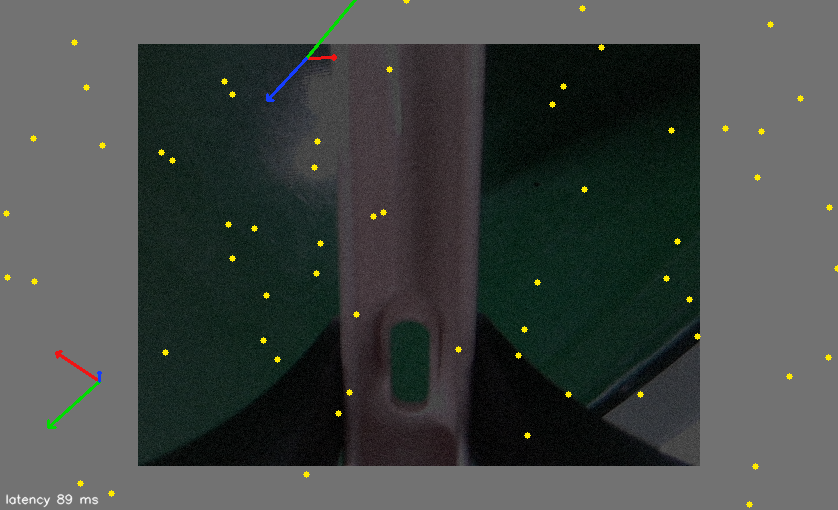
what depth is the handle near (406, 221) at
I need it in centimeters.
11.6

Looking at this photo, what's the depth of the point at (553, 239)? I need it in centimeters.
19.2

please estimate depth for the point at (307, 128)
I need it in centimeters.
17.3

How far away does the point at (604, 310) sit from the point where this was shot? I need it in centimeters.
20.8

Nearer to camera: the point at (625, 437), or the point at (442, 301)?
point at (625, 437)

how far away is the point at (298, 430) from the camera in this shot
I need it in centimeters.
7.1

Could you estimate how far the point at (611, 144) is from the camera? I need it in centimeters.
16.5

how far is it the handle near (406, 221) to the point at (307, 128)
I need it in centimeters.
7.9

